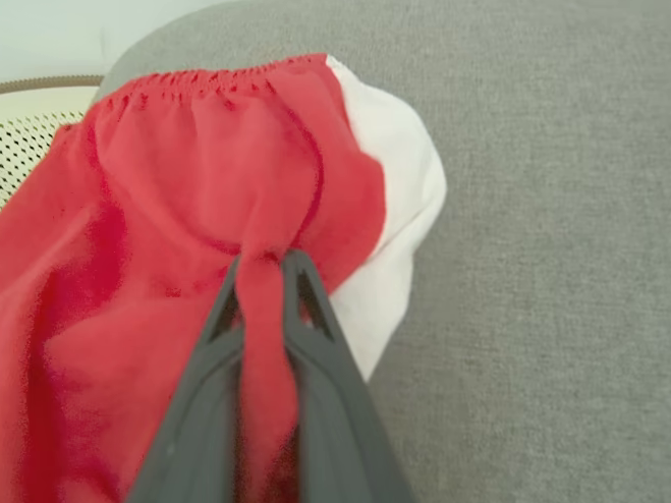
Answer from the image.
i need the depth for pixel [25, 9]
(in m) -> approx. 0.390 meters
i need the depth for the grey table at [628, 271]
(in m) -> approx. 0.153 meters
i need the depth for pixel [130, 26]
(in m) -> approx. 0.401 meters
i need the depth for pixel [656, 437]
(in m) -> approx. 0.132 meters
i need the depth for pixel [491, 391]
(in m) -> approx. 0.139 meters
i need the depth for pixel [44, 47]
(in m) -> approx. 0.426 meters
